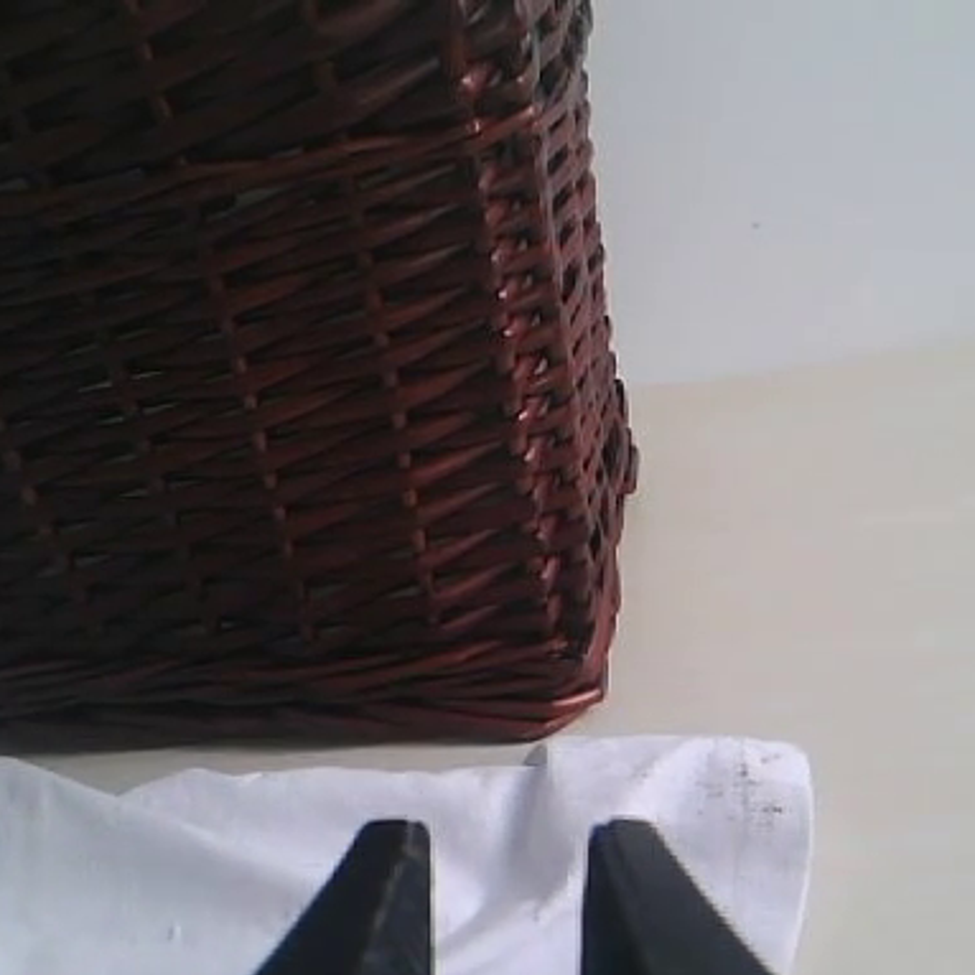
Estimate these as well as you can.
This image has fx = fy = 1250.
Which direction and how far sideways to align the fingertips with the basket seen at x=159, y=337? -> 0.099 meters to the left, roughly.
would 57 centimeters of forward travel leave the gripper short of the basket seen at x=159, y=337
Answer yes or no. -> No.
